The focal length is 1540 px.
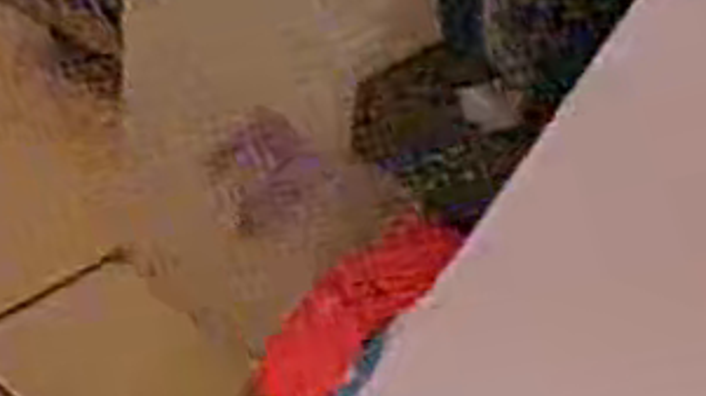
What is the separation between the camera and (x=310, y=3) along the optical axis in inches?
40.43

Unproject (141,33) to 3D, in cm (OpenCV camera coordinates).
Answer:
(-13.7, -10.7, 99.2)

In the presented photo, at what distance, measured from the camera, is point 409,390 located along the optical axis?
1.971 feet

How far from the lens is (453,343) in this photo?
61.4 centimetres

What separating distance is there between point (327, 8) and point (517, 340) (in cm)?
44.0

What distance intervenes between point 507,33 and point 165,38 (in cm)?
26.4

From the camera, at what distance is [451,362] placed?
61.2cm

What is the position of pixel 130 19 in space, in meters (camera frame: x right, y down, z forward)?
(-0.144, -0.116, 0.990)

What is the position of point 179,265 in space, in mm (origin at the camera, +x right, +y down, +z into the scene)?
(-127, 50, 1120)

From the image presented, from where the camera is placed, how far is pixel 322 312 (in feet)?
1.954

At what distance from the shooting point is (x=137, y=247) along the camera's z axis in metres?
1.086

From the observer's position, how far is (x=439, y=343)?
0.610 m

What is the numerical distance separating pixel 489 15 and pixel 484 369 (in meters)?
0.275

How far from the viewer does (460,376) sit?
2.014ft

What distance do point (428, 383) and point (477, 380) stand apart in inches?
0.89

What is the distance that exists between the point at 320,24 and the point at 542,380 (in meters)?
0.459

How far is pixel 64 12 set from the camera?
105.4 centimetres

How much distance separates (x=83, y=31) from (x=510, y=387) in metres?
0.501
